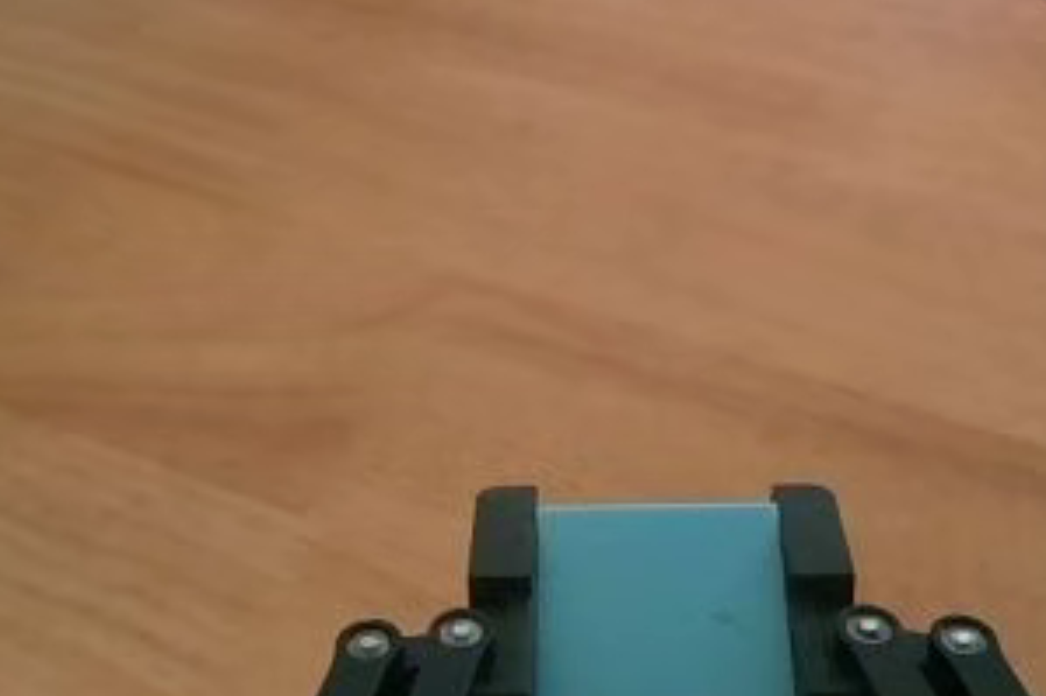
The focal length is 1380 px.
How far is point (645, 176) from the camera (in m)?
0.37
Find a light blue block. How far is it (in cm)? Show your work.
Pixel: (662, 645)
Edges: (537, 647), (785, 640)
Size in the image = √((785 − 537)² + (647 − 640)²) = 248 px
Real size ≈ 2.8 cm
Distance from the camera = focal length × real size / size in the image = 1380 × 2.8 / 248 = 15.6 cm
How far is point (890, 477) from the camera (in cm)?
30.1
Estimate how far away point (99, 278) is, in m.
0.34
